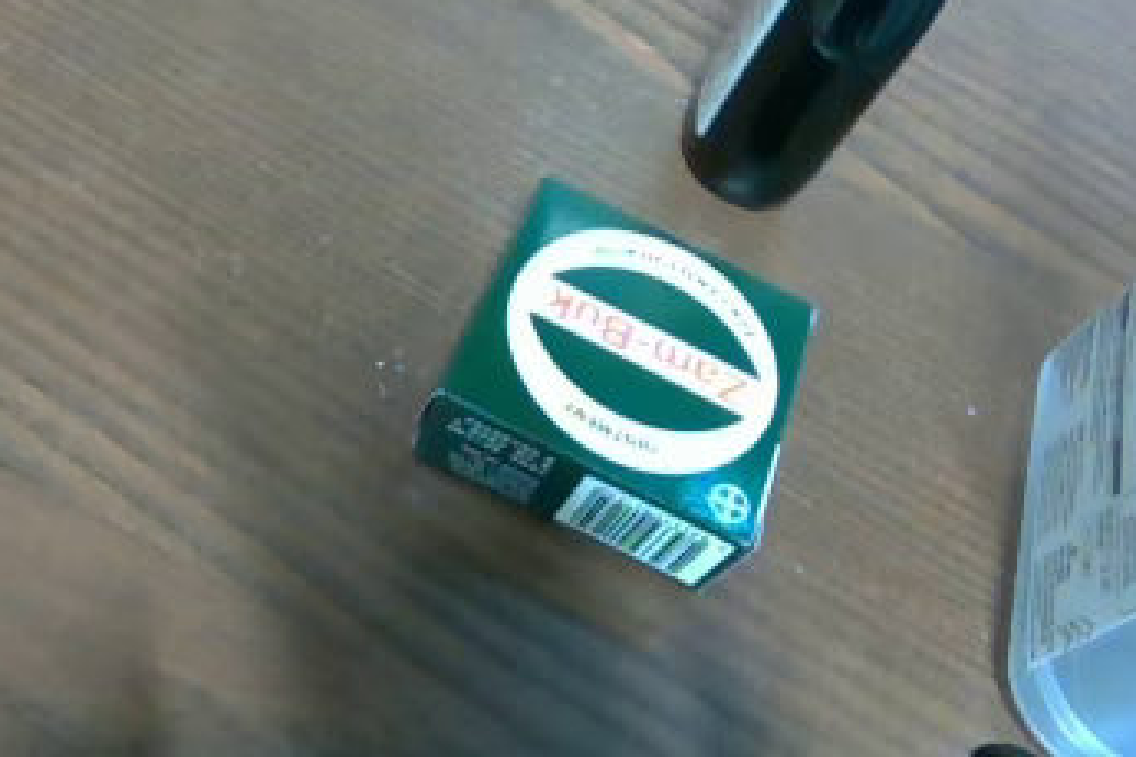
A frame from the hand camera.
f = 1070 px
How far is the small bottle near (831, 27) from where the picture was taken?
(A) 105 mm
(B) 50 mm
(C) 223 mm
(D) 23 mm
C
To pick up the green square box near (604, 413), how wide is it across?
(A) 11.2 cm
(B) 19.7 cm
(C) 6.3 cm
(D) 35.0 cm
C
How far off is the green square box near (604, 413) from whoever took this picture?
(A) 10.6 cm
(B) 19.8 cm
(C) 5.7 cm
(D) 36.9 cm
B
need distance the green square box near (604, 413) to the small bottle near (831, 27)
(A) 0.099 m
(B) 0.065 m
A
